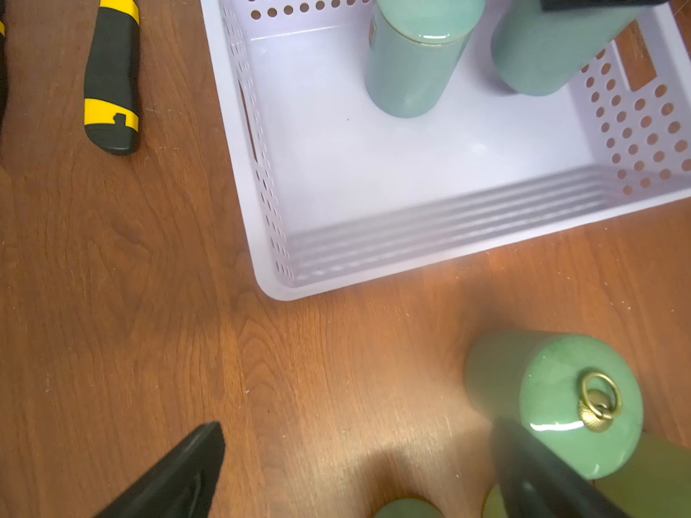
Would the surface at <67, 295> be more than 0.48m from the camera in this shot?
no
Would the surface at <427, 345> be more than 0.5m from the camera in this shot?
no
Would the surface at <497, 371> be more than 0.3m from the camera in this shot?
no
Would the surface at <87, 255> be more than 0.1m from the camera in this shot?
yes
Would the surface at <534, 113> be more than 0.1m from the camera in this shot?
yes
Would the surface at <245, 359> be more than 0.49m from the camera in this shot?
no
